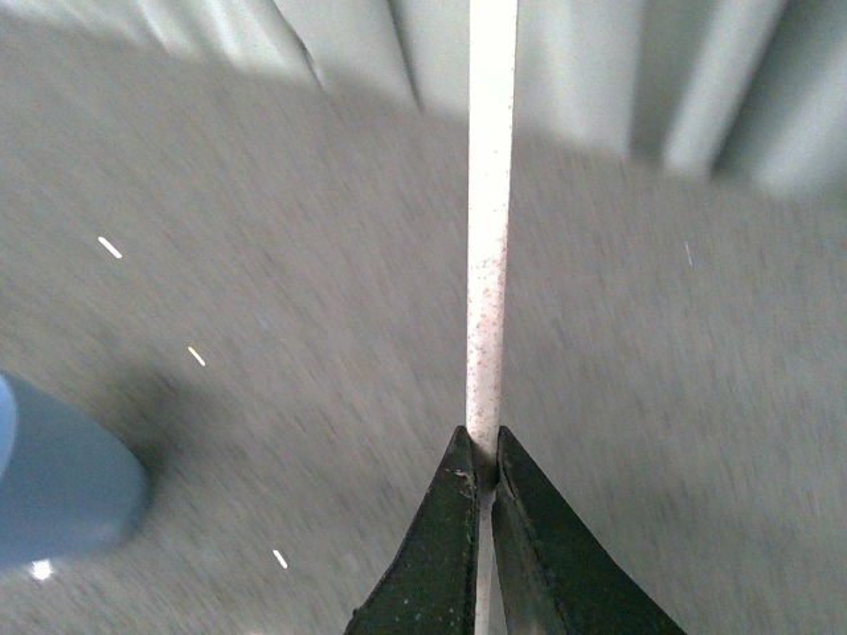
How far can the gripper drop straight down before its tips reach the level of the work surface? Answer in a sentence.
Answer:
The drop is 15.6 centimeters.
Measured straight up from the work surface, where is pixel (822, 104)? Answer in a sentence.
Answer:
Its height is 4.0 centimeters.
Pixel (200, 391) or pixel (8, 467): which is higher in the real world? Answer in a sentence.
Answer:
Pixel (8, 467) is higher.
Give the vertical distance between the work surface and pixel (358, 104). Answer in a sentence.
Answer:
It's 0.0 centimeters up.
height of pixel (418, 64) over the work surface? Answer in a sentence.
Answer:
Its height is 2.1 centimeters.
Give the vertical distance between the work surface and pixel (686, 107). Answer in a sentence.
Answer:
It's 2.3 centimeters up.
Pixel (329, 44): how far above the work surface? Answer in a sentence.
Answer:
It's 4.3 centimeters up.
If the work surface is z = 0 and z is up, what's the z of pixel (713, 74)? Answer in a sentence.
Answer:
Its height is 5.1 centimeters.
